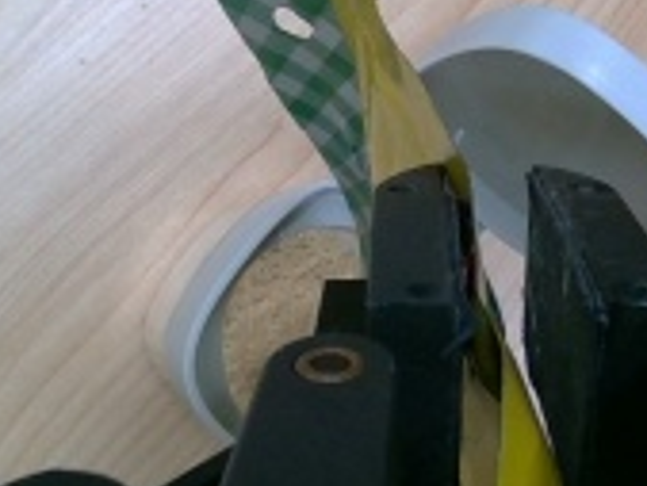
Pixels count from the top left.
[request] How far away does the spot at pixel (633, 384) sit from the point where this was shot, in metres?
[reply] Maybe 0.079 m.
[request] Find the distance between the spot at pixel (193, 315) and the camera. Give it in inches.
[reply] Estimated at 8.0 in.
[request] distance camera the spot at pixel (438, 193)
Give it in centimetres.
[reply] Estimated at 10.8 cm.
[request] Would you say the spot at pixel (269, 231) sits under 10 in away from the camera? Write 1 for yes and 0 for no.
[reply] 1
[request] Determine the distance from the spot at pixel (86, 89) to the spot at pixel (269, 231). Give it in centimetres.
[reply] That's roughly 11.7 cm.
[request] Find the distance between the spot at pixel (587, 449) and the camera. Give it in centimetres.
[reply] 8.2 cm.
